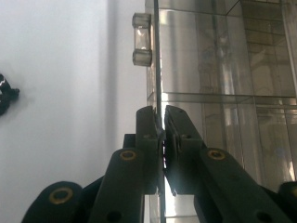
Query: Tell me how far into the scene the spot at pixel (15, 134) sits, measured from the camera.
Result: 17.0 cm
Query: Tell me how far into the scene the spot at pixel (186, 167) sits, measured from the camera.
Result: 7.9 cm
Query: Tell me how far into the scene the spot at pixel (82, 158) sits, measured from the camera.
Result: 18.0 cm
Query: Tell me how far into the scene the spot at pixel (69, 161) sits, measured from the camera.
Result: 17.6 cm
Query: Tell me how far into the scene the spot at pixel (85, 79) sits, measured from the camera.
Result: 19.4 cm
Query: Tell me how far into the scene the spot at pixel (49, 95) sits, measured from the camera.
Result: 18.3 cm
